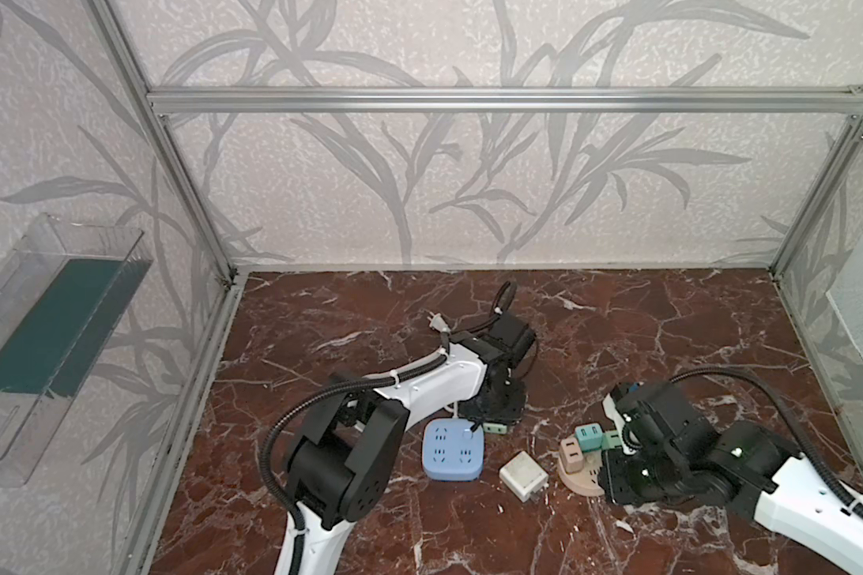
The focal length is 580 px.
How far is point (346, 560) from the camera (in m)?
0.859
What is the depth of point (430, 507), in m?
0.912
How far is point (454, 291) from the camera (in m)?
1.209
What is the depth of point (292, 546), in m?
0.601
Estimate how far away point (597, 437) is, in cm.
90.3
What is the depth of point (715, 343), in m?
1.117
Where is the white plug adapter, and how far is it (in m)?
(522, 473), 0.915 m
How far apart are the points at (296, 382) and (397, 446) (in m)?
0.555
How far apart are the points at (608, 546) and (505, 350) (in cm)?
34.1
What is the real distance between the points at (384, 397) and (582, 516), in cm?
46.6
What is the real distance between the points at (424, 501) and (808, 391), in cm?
71.4
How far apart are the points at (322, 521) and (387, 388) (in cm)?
14.4
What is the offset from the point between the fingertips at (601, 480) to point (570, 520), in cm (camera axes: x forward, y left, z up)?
10.7, 2.5, -9.0
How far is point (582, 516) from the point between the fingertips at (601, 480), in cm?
14.2
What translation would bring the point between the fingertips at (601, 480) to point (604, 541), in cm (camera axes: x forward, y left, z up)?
8.7, -2.4, -11.6
